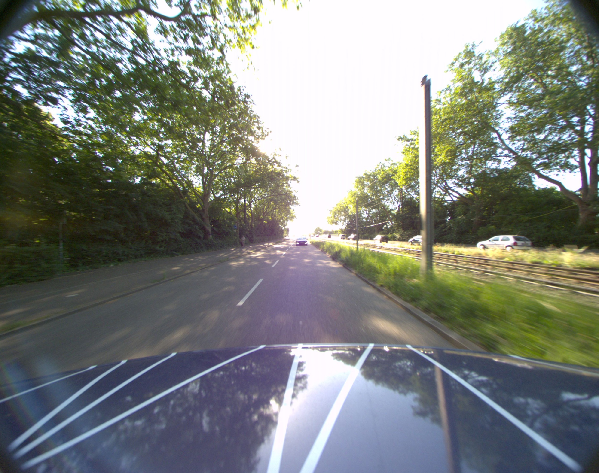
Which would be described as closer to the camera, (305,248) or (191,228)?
(191,228)

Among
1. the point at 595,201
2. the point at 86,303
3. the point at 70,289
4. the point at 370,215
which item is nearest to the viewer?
the point at 86,303

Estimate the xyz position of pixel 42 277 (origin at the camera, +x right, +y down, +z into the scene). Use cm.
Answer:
(-947, 143, 771)

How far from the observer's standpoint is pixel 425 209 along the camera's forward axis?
5210 millimetres

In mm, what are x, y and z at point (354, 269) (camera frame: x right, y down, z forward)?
(2311, 1298, 9005)

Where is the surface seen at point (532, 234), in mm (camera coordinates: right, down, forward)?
(23685, -479, 21458)

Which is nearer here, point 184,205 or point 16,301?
point 16,301

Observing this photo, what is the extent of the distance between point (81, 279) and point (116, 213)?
768 cm

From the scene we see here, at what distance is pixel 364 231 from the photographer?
72148 mm

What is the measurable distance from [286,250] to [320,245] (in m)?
3.96

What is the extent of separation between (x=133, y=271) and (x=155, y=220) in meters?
6.25

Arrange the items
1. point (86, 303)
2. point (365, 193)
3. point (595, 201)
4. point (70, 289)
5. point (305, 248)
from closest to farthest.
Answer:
1. point (86, 303)
2. point (70, 289)
3. point (595, 201)
4. point (305, 248)
5. point (365, 193)

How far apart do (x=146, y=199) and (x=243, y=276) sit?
1036cm

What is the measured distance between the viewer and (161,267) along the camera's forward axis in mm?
12061

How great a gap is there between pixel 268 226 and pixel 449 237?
4318cm

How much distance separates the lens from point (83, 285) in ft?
25.0

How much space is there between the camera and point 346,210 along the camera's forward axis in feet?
261

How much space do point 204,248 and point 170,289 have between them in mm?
15264

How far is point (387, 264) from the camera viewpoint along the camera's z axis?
774 centimetres

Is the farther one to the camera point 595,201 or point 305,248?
point 305,248

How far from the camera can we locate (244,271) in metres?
10.4

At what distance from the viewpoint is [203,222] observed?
22.3m

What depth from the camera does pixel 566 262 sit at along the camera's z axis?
877cm
